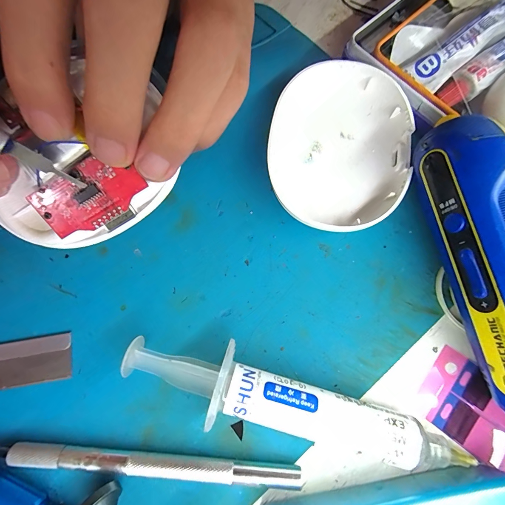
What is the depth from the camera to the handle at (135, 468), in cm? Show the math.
Edges: (7, 454), (300, 477)
Real size across the line of sight ≈ 11.2 cm
Size in the image = √((300 - 7)² + (477 - 454)²) = 294 px
Focal length ≈ 290 px
Distance = focal length · real size / size in the image = 290 · 11.2 / 294 = 11.0 cm
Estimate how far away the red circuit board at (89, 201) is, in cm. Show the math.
Edges: (51, 229), (133, 167)
Real size across the line of sight ≈ 4.1 cm
Size in the image = √((133 - 51)² + (229 - 167)²) = 103 px
Distance = focal length · real size / size in the image = 290 · 4.1 / 103 = 11.5 cm
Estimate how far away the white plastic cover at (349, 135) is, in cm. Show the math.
Edges: (340, 59), (340, 232)
Real size across the line of sight ≈ 8.4 cm
Size in the image = 232 - 59 = 173 px
Distance = focal length · real size / size in the image = 290 · 8.4 / 173 = 14.1 cm
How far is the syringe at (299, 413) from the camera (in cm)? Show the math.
Edges: (137, 336), (447, 467)
Real size across the line of sight ≈ 12.8 cm
Size in the image = √((447 - 137)² + (467 - 336)²) = 337 px
Distance = focal length · real size / size in the image = 290 · 12.8 / 337 = 11.0 cm
